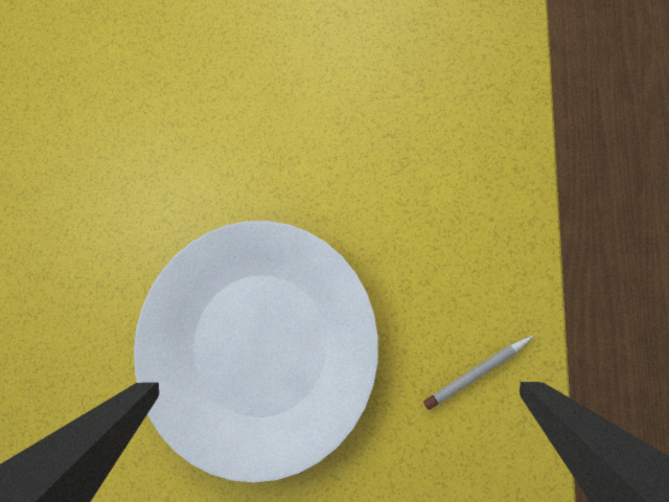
What depth would a depth sensor at the camera report for the plate @ (256, 350)? A rough figure will do. Say it as you would aloud. Forty-one centimetres.
What depth would a depth sensor at the camera report for the point at (129, 192)? A rough figure will do. Say it as you would aloud. Forty-six centimetres.
What depth would a depth sensor at the camera report for the point at (616, 51)? A rough figure will do. Say it as you would aloud. One hundred twenty-five centimetres.
What depth would a depth sensor at the camera report for the point at (442, 156)? A rough figure will do. Say it as you would aloud. Forty-one centimetres.
